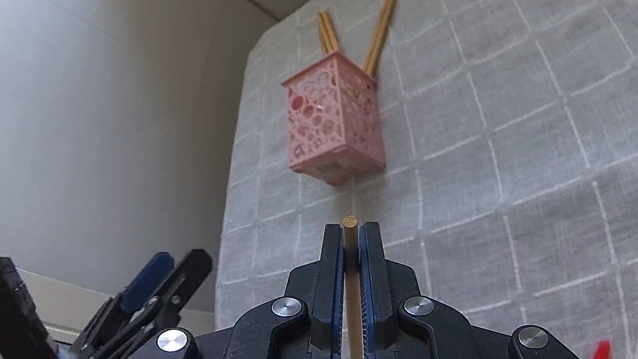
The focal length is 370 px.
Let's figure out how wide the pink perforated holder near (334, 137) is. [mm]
around 87 millimeters

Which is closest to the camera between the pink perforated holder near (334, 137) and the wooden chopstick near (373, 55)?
the pink perforated holder

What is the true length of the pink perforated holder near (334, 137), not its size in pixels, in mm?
around 123 millimeters

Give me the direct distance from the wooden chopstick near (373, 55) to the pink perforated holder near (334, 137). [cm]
around 13.2 centimeters

